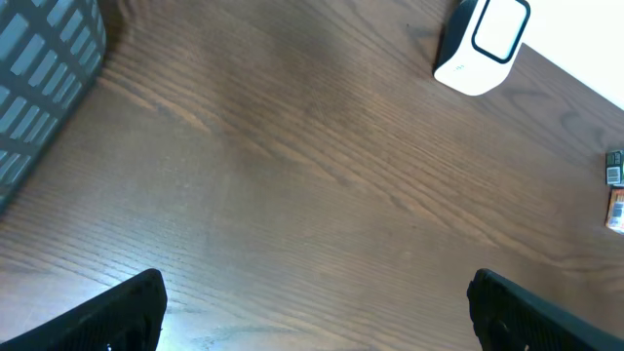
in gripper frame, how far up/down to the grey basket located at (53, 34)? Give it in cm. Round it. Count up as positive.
7
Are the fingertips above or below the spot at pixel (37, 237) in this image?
below
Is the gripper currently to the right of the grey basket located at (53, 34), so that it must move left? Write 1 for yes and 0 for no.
1
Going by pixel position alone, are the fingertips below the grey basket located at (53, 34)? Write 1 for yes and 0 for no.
1
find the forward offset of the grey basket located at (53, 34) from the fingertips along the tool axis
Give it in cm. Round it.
15
